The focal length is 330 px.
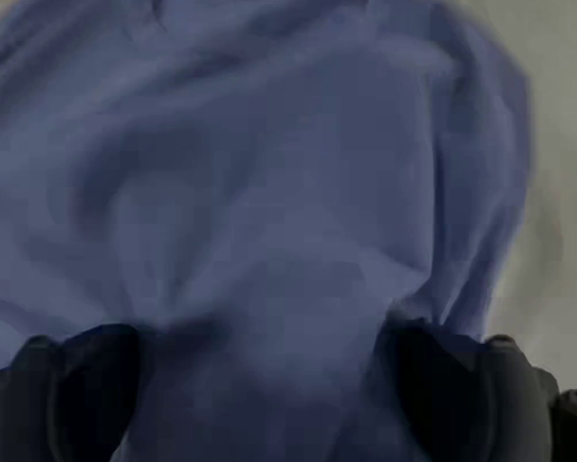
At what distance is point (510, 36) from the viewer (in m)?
0.16

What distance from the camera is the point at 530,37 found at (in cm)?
16.4

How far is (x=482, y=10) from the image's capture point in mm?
164

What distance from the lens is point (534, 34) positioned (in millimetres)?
168

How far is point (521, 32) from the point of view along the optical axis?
16.4 cm

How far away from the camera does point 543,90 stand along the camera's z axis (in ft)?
0.47

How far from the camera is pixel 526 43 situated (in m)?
0.16
